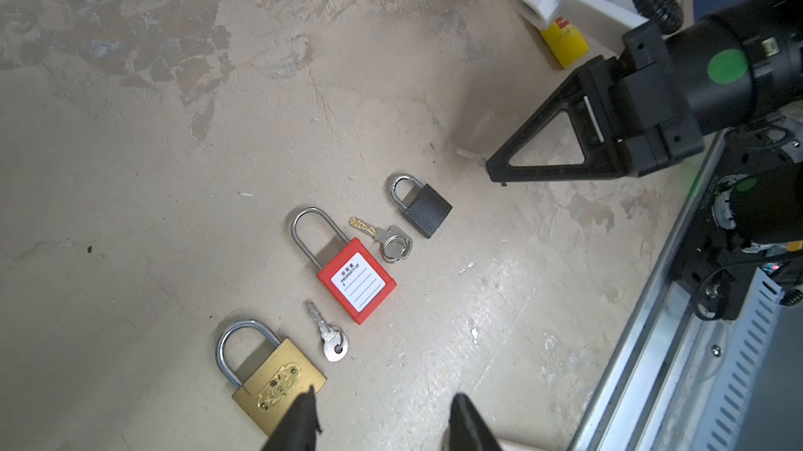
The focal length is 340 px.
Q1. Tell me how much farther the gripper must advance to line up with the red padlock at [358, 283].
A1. 136 mm

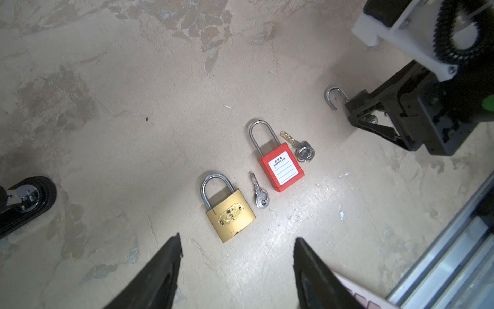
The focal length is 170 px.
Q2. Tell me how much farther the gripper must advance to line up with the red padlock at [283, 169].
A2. 116 mm

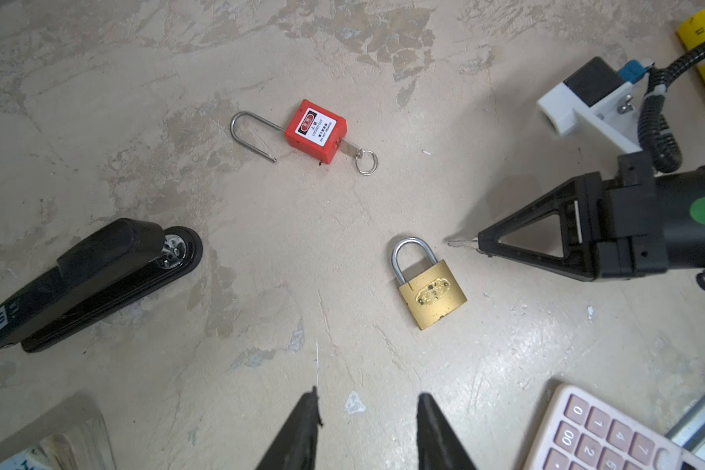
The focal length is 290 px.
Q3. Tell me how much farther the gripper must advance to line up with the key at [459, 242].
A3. 180 mm

